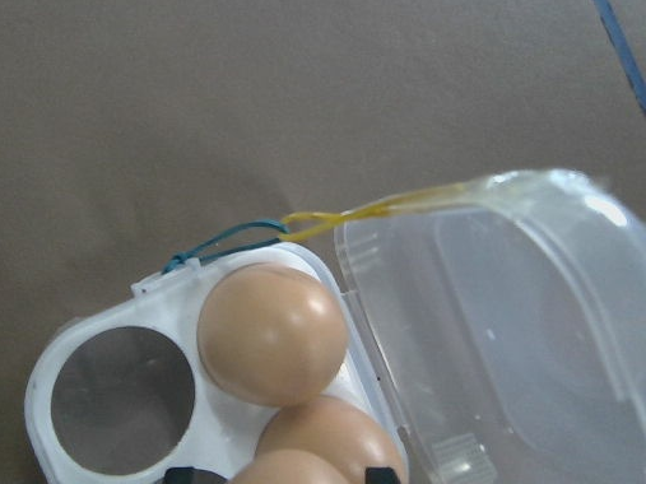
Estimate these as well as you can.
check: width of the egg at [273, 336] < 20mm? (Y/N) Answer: N
